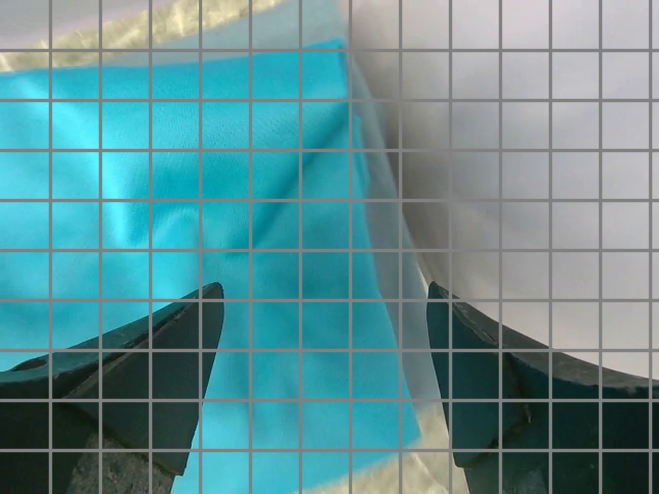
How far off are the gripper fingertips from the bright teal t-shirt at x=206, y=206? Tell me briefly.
approx 63 mm
